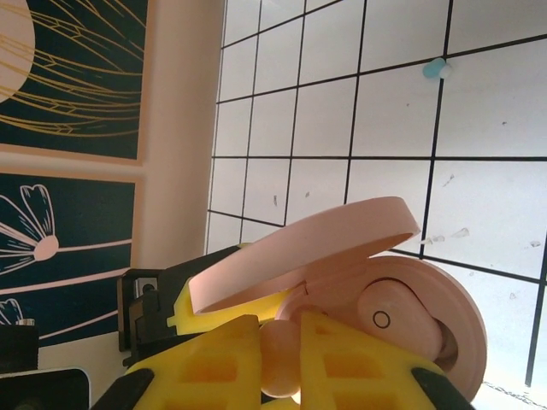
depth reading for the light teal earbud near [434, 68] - 32.8cm
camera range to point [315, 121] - 45.1cm
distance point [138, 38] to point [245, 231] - 39.8cm
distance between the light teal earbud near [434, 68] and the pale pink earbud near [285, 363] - 34.1cm
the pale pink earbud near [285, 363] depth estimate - 8.0cm
